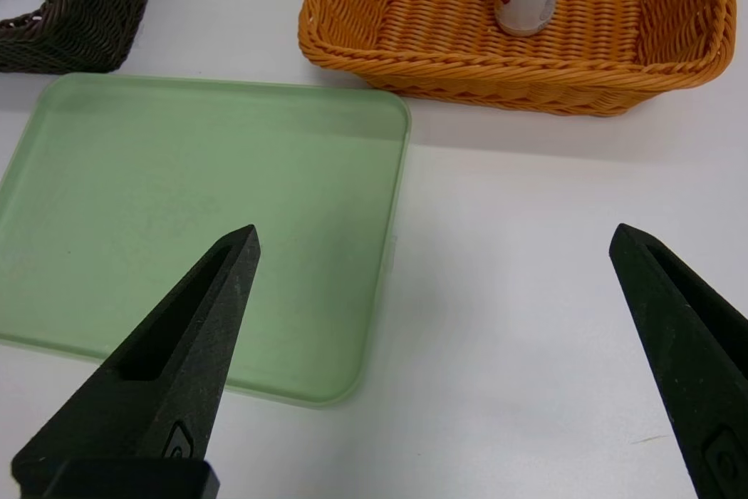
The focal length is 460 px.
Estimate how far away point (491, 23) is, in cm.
41.9
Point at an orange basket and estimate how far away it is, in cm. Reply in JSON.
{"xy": [622, 50], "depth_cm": 39.4}
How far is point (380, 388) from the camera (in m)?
0.341
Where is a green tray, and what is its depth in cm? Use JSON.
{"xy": [163, 161], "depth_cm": 43.0}
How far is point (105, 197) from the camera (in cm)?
42.8
